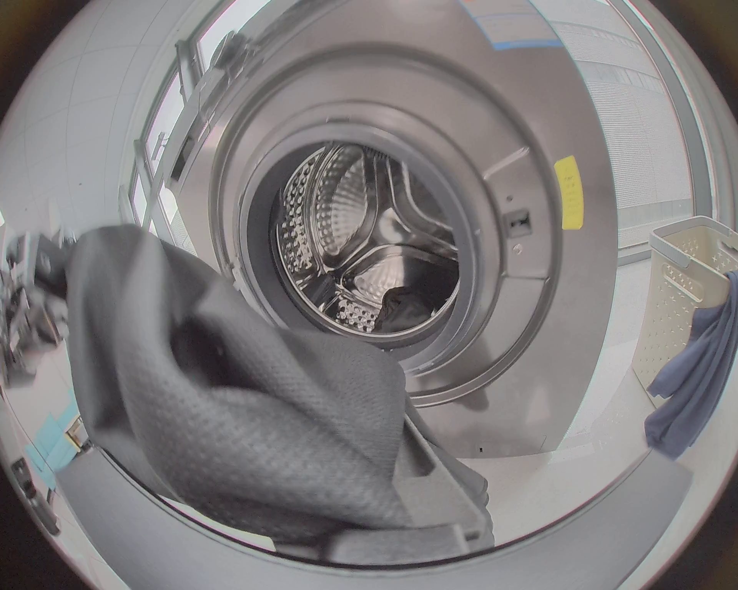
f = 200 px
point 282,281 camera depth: 338 mm
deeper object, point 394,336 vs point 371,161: point 371,161
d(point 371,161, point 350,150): 68 mm
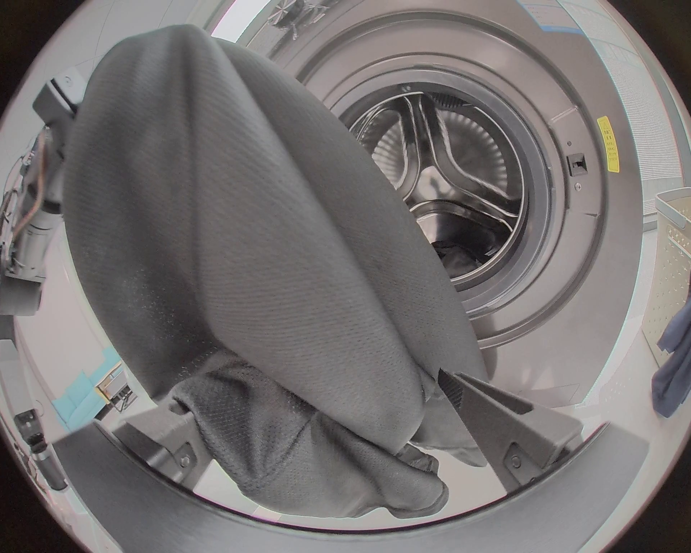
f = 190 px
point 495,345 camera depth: 218 mm
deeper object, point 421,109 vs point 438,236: point 438,236
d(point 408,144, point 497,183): 234 mm
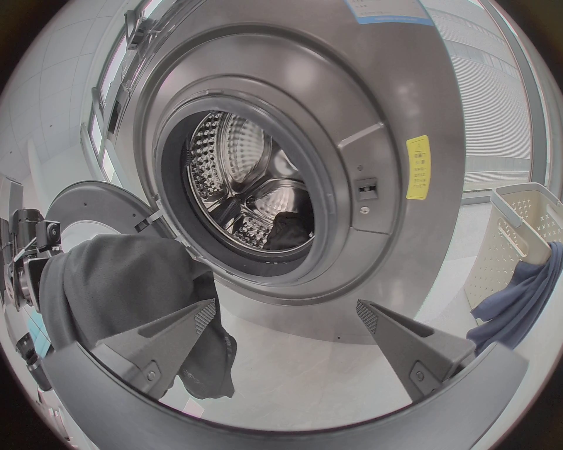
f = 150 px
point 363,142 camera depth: 107 mm
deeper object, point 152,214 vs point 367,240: point 152,214
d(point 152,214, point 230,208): 267 mm
